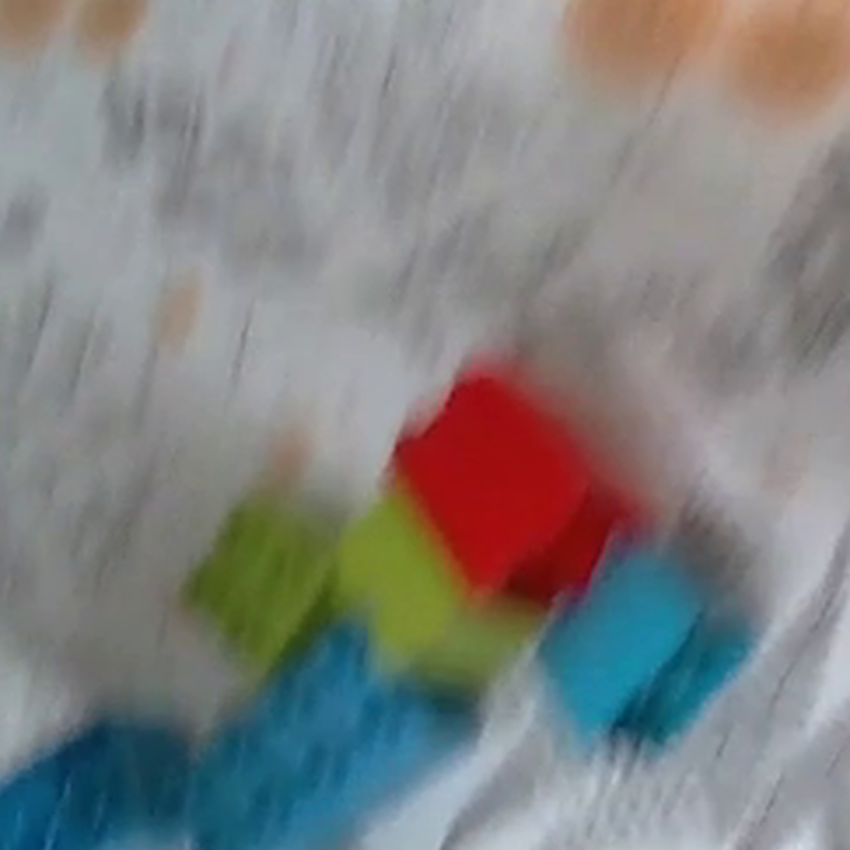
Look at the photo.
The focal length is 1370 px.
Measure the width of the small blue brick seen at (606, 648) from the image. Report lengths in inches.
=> 1.3 inches.
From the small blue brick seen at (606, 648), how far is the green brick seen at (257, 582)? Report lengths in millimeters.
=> 93 millimeters.
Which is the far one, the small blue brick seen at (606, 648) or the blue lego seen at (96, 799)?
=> The blue lego.
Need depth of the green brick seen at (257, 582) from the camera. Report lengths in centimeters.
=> 29.5 centimeters.
